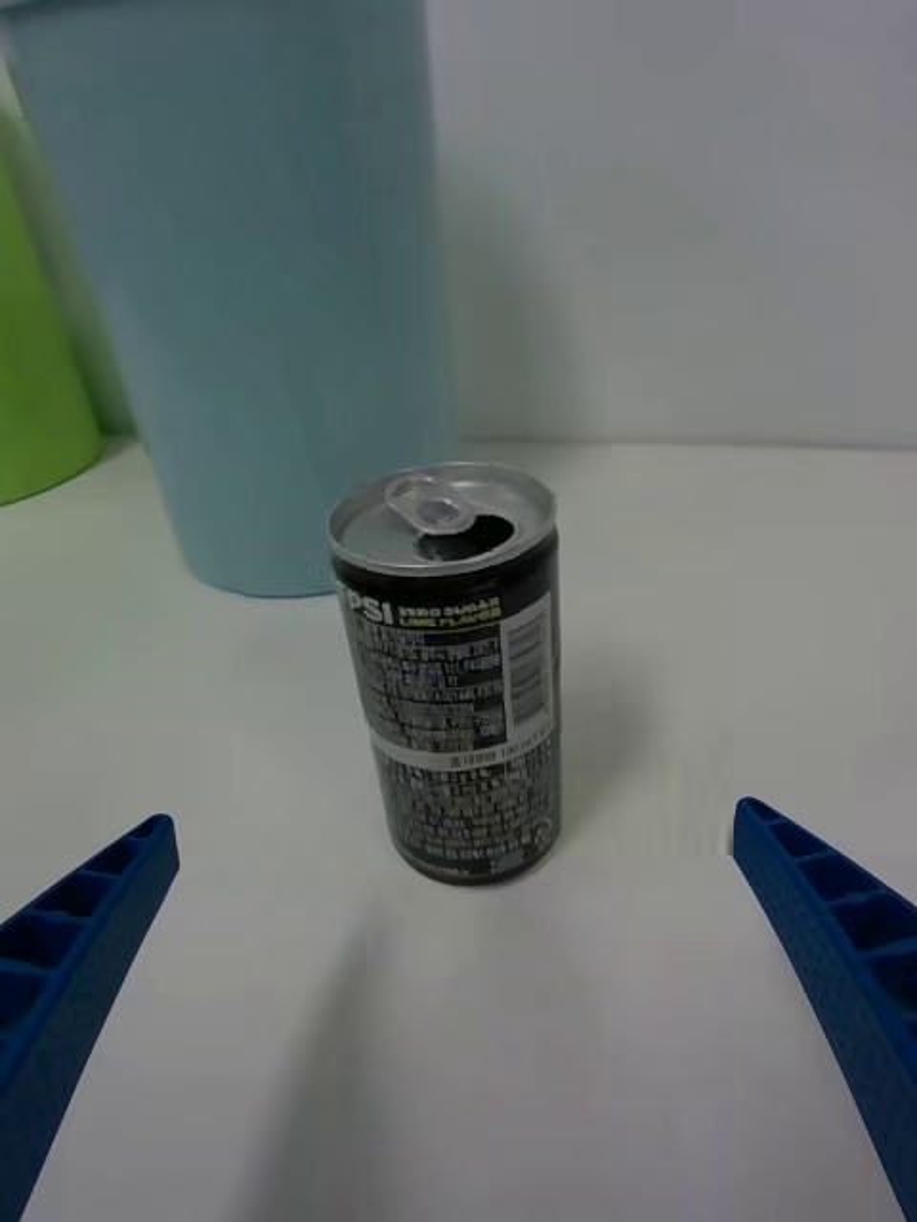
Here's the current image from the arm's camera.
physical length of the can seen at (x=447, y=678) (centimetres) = 11
